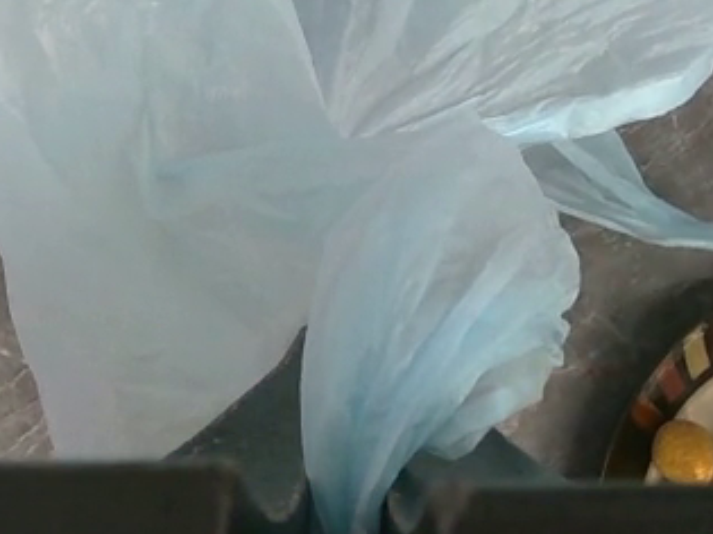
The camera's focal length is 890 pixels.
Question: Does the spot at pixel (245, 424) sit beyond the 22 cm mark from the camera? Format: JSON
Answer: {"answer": false}

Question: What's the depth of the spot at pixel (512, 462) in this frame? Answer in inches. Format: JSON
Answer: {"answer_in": 3.4}

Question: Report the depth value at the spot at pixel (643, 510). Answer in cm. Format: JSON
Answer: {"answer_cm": 3.5}

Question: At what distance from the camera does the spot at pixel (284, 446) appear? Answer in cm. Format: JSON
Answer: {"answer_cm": 8.8}

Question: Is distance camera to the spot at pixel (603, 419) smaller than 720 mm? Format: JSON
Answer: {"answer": true}

